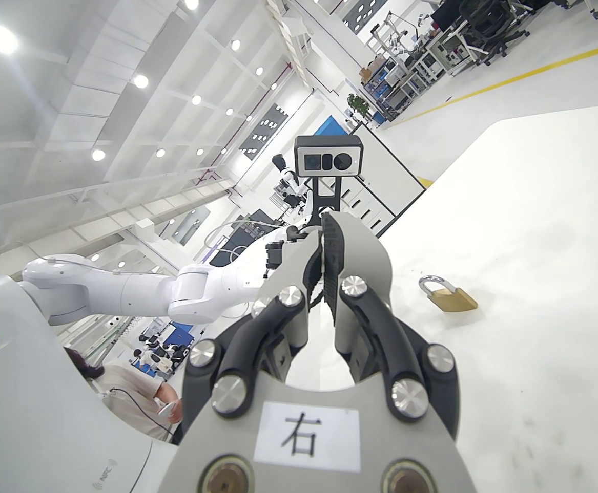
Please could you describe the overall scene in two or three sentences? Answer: A two-fingered robot gripper reaches over a white surface with a small metal item on it, inside a bright, high-ceilinged workshop or lab. A white robot arm is on the left, and part of a person can be seen at the lower left. Workbenches, equipment and an office chair are in the background, with a yellow line on the floor.
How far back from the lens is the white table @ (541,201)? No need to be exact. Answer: 0.27 meters.
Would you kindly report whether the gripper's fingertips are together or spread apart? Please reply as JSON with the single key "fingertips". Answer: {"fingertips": "together"}
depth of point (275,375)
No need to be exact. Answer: 0.09 meters.
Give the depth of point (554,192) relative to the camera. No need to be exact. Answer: 0.26 meters.
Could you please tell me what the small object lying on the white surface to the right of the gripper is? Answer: A brass padlock
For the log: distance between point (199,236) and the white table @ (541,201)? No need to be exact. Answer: 7.26 meters.
